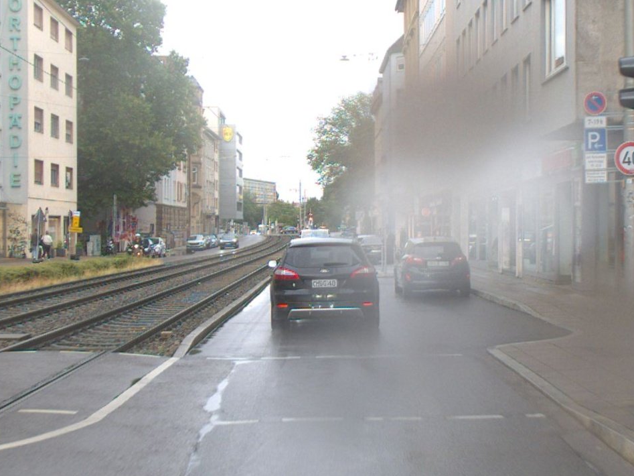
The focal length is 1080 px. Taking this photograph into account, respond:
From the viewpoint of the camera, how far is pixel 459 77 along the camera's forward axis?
164 feet

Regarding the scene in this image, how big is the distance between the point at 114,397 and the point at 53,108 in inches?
2643

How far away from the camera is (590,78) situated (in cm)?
2032

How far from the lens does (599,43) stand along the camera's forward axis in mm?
20409

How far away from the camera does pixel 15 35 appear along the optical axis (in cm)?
6822

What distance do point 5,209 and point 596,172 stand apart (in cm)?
5258

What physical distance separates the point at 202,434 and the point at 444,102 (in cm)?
4552

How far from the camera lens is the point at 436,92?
5673 centimetres

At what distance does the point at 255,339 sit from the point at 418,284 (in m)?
11.6

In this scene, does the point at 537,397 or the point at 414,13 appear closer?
the point at 537,397

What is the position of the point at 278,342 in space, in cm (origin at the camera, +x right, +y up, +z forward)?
(-53, -138, 1504)

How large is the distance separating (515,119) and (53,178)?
4600 cm

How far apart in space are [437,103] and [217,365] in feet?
146

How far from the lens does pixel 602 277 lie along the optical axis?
79.7 feet

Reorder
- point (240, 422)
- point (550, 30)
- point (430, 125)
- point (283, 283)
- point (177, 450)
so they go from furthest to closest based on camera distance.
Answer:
point (430, 125), point (550, 30), point (283, 283), point (240, 422), point (177, 450)

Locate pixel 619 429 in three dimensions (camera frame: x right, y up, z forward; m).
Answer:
(2.24, -1.35, 7.94)

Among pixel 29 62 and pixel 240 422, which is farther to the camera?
pixel 29 62

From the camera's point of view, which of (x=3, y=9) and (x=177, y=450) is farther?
(x=3, y=9)

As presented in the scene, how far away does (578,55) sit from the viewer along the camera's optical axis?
20.4 meters

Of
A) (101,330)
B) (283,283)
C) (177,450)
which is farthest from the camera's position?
(101,330)

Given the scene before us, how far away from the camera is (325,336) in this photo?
53.6 ft

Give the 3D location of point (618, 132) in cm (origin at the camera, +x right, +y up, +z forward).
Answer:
(626, 209, 2230)

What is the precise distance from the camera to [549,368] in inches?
452
